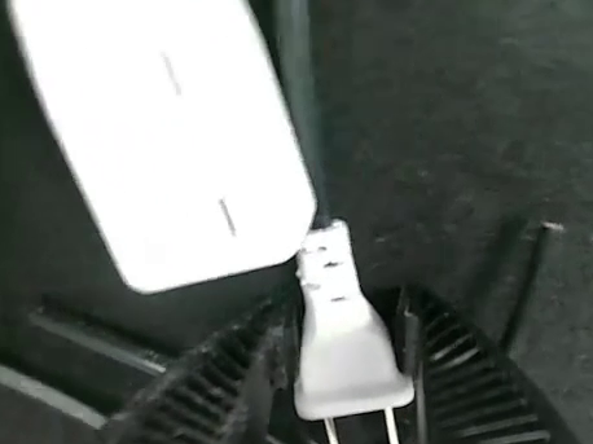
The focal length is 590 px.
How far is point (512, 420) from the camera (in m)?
0.089
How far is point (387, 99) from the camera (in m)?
0.107
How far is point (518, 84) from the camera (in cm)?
10.7
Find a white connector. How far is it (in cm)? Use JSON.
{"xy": [350, 374], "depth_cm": 11.8}
